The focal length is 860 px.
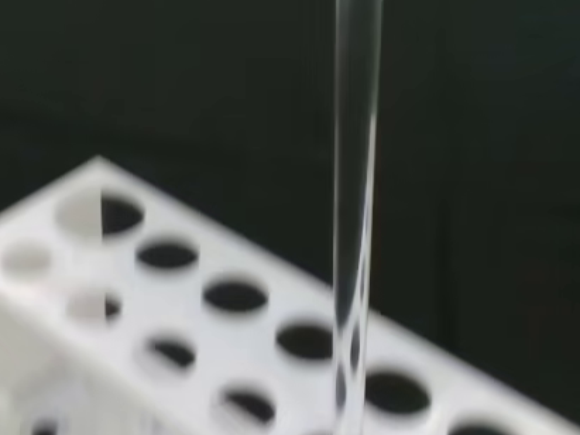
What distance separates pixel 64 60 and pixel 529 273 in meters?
0.317

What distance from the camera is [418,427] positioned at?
23.6 cm

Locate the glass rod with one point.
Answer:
[356, 216]

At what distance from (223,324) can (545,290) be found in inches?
8.74

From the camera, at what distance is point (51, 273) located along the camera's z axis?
26.8cm

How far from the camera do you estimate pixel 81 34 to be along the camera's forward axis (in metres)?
0.579

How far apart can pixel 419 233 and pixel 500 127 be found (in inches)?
5.01

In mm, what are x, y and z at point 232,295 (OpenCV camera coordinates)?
(-26, 35, 387)

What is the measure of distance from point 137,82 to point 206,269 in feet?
0.952

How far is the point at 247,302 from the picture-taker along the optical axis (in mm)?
383

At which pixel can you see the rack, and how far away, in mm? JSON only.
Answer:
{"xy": [219, 359], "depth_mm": 248}

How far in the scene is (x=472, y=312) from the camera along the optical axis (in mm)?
409

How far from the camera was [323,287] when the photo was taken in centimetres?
41.1

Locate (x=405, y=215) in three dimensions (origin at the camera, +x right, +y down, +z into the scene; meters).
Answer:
(0.061, -0.001, 0.462)

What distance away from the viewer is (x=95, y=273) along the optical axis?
0.885 ft

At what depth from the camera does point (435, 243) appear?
445 mm

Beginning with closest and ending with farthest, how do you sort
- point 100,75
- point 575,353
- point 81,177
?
1. point 81,177
2. point 575,353
3. point 100,75

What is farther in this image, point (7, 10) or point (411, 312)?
point (7, 10)

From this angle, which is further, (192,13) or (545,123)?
(192,13)
